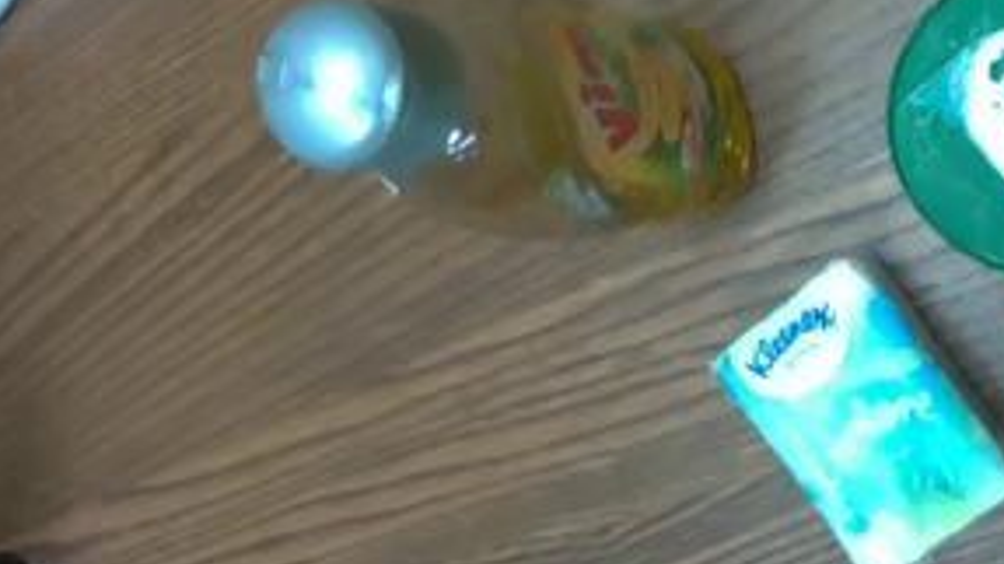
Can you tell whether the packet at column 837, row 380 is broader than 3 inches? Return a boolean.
false
